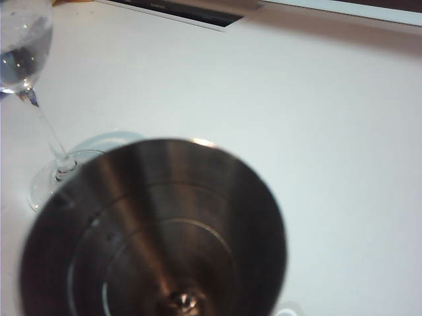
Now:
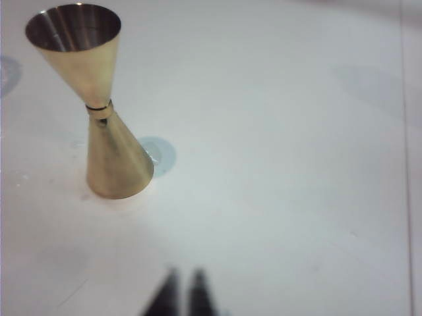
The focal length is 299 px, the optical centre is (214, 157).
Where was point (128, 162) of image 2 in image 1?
out of view
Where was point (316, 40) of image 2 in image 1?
out of view
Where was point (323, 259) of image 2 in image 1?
out of view
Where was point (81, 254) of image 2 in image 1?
out of view
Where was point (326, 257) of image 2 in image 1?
out of view
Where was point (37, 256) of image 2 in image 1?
out of view
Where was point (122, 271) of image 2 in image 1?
out of view
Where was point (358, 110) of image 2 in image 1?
out of view
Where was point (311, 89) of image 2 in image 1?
out of view
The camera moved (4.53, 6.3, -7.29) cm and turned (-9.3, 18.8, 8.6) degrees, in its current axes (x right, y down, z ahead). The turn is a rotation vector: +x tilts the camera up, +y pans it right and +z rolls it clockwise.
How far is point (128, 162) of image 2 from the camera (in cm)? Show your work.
In image 1: out of view, so can't triangulate
Estimated depth ≈ 21.7 cm
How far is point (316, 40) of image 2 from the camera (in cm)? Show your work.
In image 1: out of view, so can't triangulate
Estimated depth ≈ 39.9 cm
